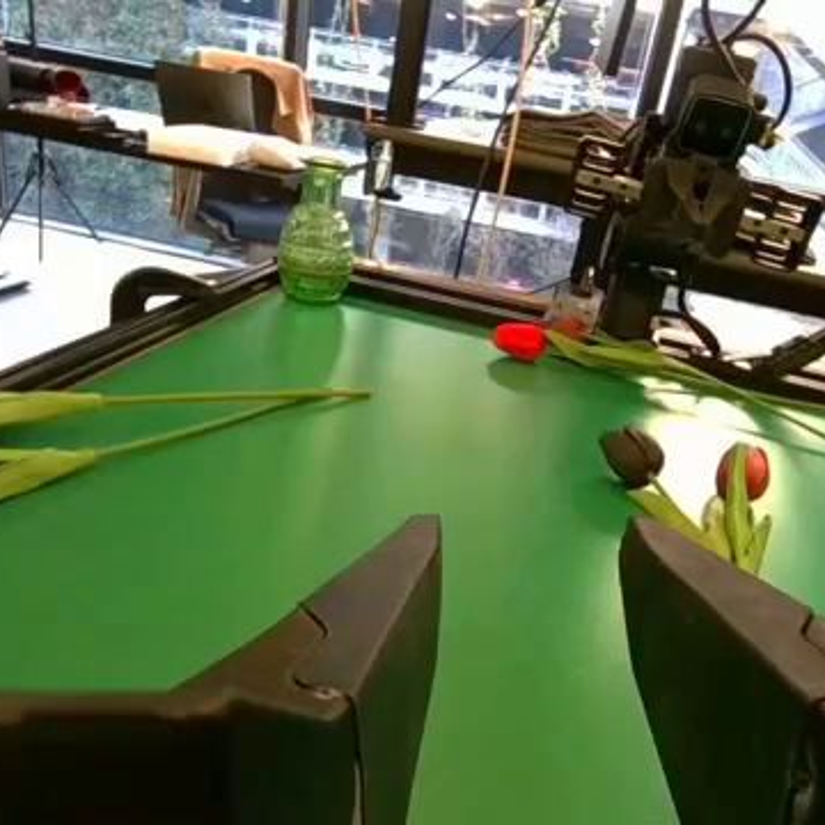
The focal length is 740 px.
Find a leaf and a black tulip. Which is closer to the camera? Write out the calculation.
Leaf: at (26, 473), depth ≈ 36.6 cm
Black tulip: at (631, 450), depth ≈ 48.4 cm
Depths: 36.6 < 48.4
Closer: leaf
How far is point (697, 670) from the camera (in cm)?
7.9
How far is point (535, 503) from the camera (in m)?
0.45
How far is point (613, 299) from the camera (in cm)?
71.9
